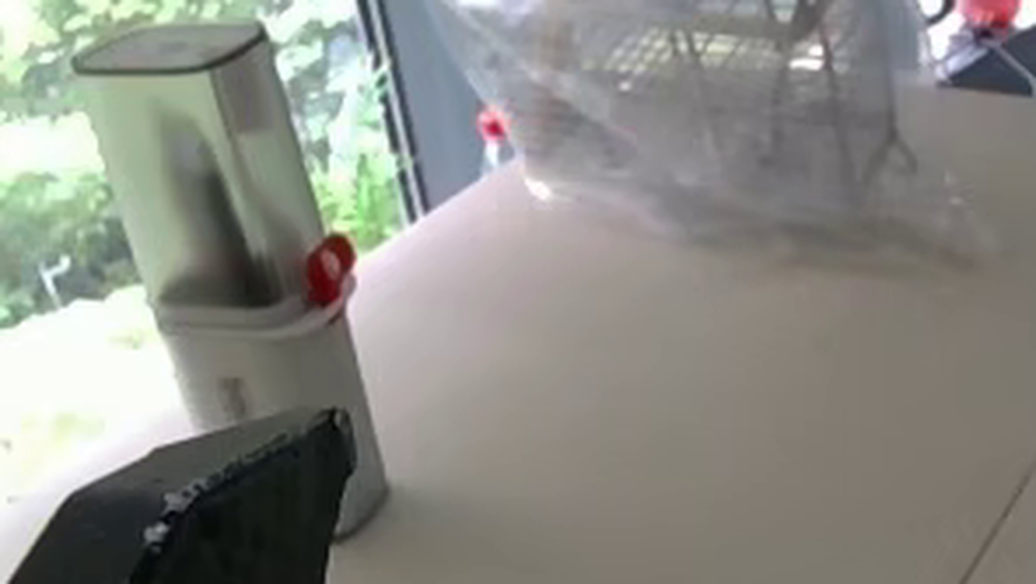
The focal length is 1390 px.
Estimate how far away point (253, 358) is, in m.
0.50
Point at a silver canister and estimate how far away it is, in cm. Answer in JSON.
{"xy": [190, 120], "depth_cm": 46.7}
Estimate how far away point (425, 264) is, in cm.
71.8
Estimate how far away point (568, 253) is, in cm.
71.5
